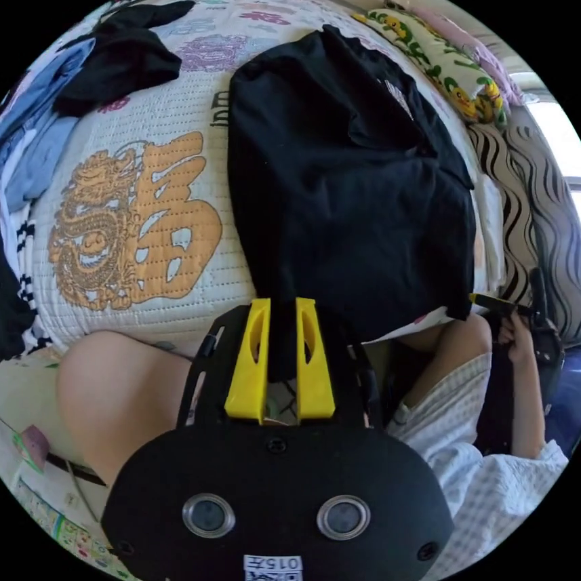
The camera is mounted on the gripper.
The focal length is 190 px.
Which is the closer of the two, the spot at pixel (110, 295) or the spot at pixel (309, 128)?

The spot at pixel (110, 295)

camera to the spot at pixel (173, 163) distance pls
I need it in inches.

5.5 inches

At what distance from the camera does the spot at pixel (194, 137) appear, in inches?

5.6 inches

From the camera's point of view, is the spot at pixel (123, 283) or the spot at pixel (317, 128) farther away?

The spot at pixel (317, 128)

